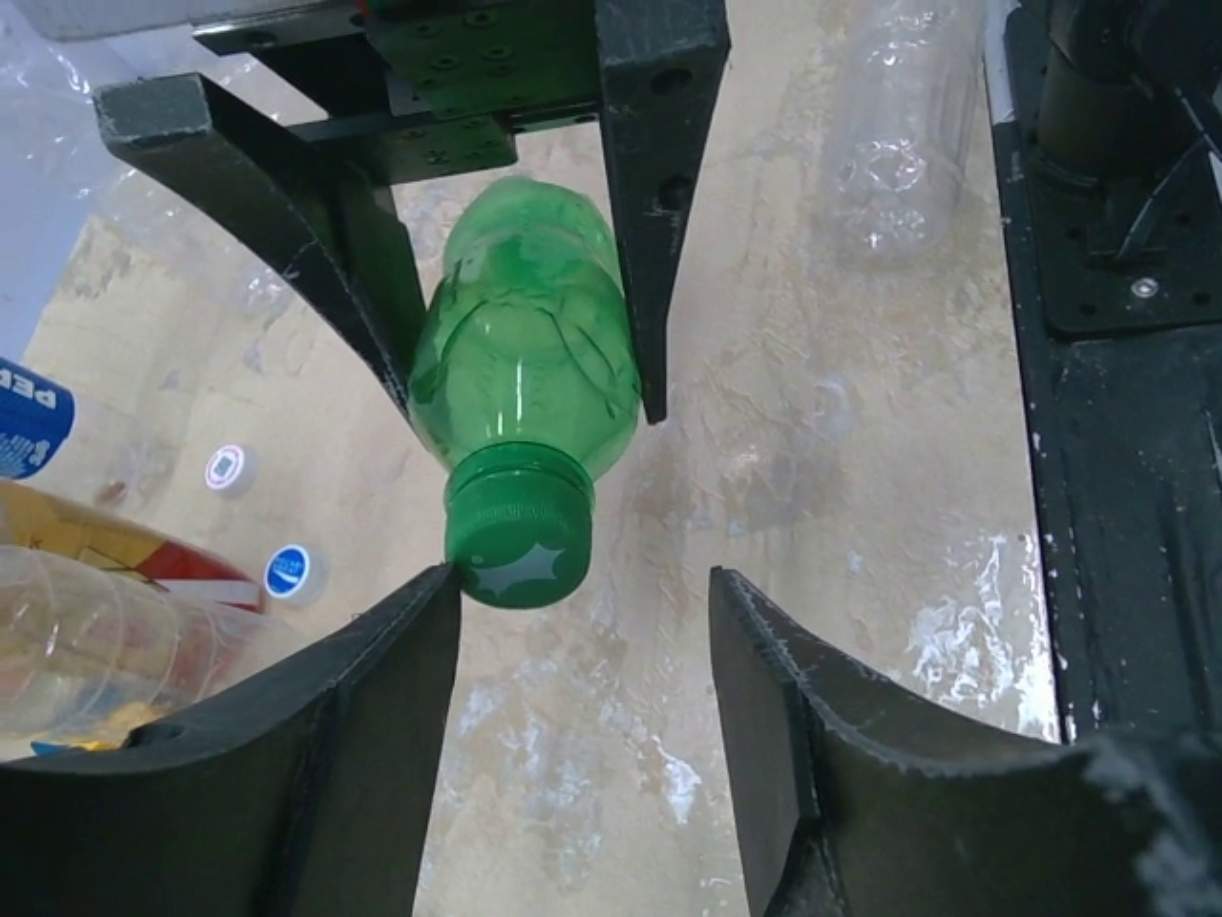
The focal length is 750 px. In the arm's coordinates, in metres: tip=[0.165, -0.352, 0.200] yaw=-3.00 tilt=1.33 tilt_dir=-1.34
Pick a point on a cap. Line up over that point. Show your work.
Cap: at (520, 497)
Spot straight below the gripper: (581, 587)
Error right in the picture ≈ -0.006 m
Error up in the picture ≈ 0.014 m
Picture right, in the arm's axes = (cos(yaw), sin(yaw)) = (cos(-3.00), sin(-3.00)) = (-0.990, -0.141)
Picture up, in the arm's axes = (-sin(yaw), cos(yaw)) = (0.141, -0.990)
Move = error right · picture right + error up · picture up = -0.006 · (-0.990, -0.141) + 0.014 · (0.141, -0.990) = (0.008, -0.013) m
New position = tip + move = (0.165, -0.352) + (0.008, -0.013) = (0.173, -0.365) m
Length of the move = √(0.008² + (-0.013)²) = 0.015 m
Lined up to begin with (within 0.02 m)? 0.015 < 0.02, so yes
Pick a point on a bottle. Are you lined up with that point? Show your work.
Bottle: at (524, 386)
Spot straight below the gripper: (581, 587)
Error right in the picture ≈ -0.013 m
Error up in the picture ≈ 0.046 m
Picture right, in the arm's axes = (cos(yaw), sin(yaw)) = (cos(-3.00), sin(-3.00)) = (-0.990, -0.141)
Picture up, in the arm's axes = (-sin(yaw), cos(yaw)) = (0.141, -0.990)
Move = error right · picture right + error up · picture up = -0.013 · (-0.990, -0.141) + 0.046 · (0.141, -0.990) = (0.019, -0.044) m
New position = tip + move = (0.165, -0.352) + (0.019, -0.044) = (0.184, -0.396) m
Length of the move = √(0.019² + (-0.044)²) = 0.048 m
Lined up (within 0.02 m)? 0.048 ≥ 0.02, so no
